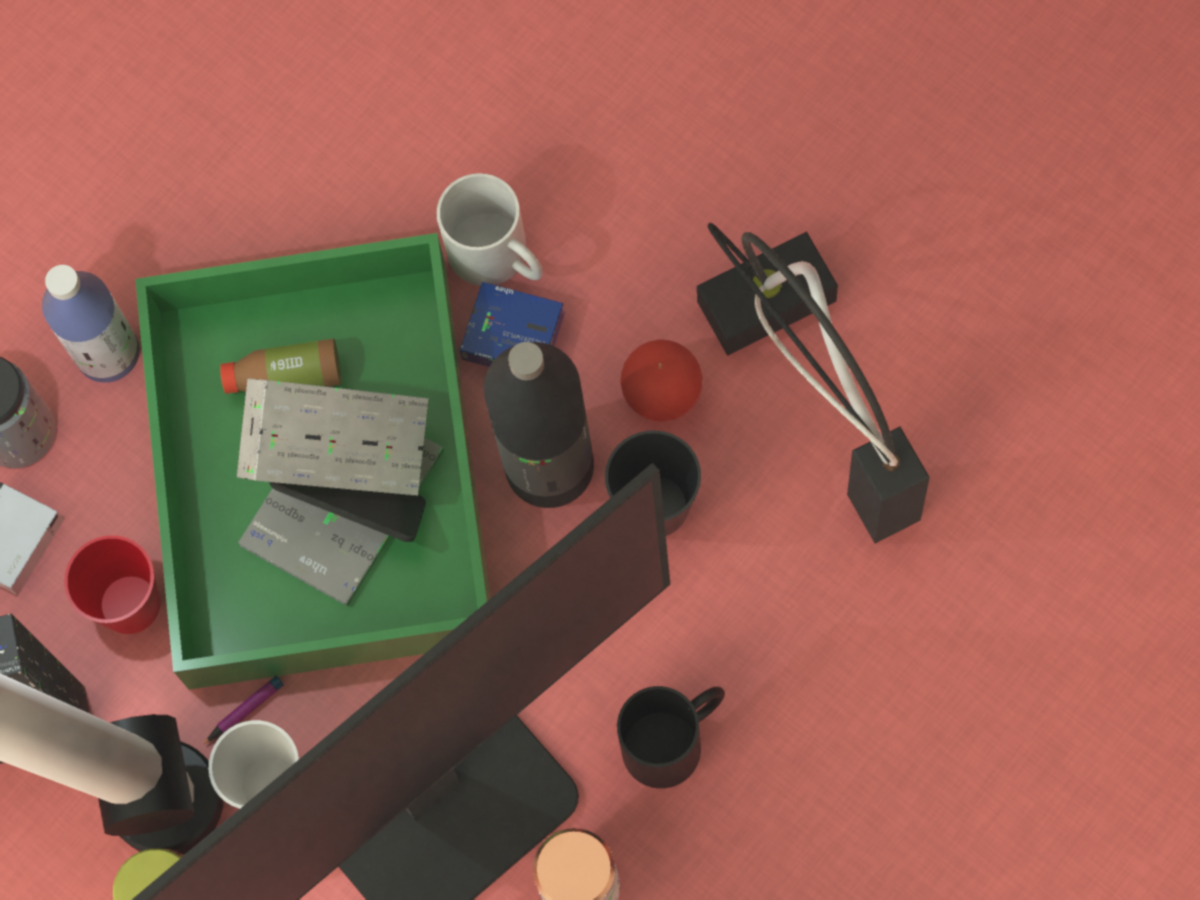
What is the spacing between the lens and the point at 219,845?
2165mm

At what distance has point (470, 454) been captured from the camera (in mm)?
2726

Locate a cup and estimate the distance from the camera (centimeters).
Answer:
(113,584), 271.3 centimeters

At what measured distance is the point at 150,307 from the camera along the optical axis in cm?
274.2

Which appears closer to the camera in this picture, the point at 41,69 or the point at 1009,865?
the point at 1009,865

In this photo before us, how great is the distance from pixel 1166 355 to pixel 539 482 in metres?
0.634

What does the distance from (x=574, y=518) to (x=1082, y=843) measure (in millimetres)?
574

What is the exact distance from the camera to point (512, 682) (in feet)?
7.947

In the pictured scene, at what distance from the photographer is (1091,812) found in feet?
8.534

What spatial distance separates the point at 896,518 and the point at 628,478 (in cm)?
26.2

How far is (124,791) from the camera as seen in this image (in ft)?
8.012

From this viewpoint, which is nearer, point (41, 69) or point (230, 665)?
point (230, 665)

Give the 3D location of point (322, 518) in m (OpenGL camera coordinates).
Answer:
(-0.270, -0.067, -2.712)

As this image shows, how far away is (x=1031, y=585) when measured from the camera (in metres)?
2.671

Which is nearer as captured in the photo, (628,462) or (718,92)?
(628,462)

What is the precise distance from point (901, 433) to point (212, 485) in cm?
68.3

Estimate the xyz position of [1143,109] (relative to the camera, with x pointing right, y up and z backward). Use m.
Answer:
(0.550, 0.344, -2.817)

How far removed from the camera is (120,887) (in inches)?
98.66
